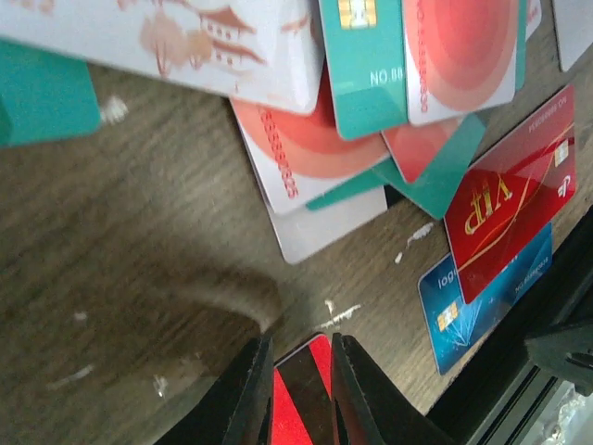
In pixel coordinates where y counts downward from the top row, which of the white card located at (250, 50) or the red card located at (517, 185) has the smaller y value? the white card
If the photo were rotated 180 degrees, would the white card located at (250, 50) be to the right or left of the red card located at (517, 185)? right
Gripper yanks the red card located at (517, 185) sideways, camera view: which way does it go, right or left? left
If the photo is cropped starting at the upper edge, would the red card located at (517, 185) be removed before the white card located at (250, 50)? no
